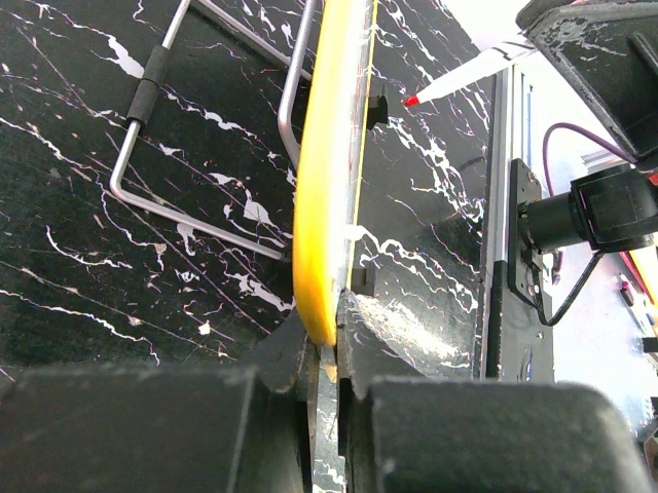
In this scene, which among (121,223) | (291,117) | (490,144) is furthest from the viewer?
(490,144)

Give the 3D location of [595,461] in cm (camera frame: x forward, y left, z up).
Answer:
(3.0, -2.0, -1.6)

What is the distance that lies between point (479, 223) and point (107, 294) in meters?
0.376

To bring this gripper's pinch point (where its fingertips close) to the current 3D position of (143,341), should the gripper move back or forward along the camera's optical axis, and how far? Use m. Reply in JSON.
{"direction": "forward", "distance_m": 0.047}

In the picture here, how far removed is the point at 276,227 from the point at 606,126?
7.25 inches

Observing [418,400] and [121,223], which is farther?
[121,223]

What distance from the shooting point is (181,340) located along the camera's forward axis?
20.8 centimetres

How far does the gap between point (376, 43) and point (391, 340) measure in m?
0.286

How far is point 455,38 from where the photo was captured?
1.699 feet

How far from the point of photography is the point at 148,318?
20.0cm

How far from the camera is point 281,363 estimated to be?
0.286 ft

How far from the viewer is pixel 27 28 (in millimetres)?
194

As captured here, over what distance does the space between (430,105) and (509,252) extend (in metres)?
0.189

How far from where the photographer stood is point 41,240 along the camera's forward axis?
178 millimetres

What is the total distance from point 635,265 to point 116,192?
0.918 metres

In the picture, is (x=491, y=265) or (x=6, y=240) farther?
(x=491, y=265)

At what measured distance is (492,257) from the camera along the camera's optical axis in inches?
17.92

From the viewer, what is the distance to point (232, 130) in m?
0.258

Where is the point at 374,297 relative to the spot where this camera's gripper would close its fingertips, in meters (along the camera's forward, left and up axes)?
(0.158, -0.036, -0.017)

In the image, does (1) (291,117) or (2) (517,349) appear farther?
(2) (517,349)

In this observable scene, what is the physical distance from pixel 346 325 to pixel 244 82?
0.218 m

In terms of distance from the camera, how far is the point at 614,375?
606 millimetres

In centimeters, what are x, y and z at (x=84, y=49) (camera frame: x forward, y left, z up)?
(20.9, 13.0, 10.6)

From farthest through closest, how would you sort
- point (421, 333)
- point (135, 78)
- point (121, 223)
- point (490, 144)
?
point (490, 144), point (421, 333), point (135, 78), point (121, 223)

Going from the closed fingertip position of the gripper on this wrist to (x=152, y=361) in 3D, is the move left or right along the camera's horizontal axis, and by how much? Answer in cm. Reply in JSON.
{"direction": "left", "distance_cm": 8.5}

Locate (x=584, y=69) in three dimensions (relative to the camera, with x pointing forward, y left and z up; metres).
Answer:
(0.157, -0.101, 0.072)

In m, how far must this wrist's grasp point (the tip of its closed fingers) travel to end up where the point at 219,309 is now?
0.098
